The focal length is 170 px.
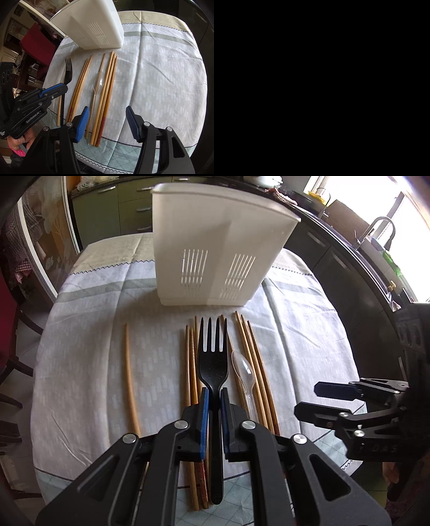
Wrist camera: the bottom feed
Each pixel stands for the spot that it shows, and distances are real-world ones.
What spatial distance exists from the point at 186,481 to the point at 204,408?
0.118 meters

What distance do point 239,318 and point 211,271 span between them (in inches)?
3.36

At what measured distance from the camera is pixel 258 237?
0.428 ft

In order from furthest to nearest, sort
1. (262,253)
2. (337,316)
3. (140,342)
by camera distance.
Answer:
(337,316), (140,342), (262,253)

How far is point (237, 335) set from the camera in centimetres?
22.6

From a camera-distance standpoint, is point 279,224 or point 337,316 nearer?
point 279,224

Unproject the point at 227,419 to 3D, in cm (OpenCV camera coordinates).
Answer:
(0.8, 3.6, 8.5)

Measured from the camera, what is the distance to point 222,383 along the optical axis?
0.127 meters

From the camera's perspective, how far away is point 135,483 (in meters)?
0.050

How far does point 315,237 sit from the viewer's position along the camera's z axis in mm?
584

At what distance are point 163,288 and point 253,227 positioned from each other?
4.95 inches

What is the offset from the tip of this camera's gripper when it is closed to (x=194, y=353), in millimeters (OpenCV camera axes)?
(-23, -34, 69)

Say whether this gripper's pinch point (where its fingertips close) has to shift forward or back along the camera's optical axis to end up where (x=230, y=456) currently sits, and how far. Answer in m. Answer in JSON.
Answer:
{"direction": "back", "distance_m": 0.066}

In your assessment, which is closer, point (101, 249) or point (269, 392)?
point (269, 392)

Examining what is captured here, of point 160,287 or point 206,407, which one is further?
point 160,287

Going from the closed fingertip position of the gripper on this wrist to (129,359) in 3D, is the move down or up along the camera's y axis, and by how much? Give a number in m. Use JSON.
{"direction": "up", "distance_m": 0.027}

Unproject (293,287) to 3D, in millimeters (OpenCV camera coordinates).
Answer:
(171, -139, 306)

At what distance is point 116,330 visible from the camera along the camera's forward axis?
0.192 m

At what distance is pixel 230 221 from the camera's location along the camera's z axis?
4.43 inches

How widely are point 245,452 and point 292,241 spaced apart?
1.060 meters

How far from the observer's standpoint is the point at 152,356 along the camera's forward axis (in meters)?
0.189

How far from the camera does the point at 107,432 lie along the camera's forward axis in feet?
0.465

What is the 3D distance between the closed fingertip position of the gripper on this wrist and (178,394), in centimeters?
6.3

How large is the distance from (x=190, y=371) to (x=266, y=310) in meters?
0.160

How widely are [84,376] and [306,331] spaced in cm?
34.6

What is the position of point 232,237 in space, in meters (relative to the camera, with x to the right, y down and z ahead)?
(0.018, -0.110, 0.129)

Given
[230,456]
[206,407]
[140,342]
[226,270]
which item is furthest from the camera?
[140,342]
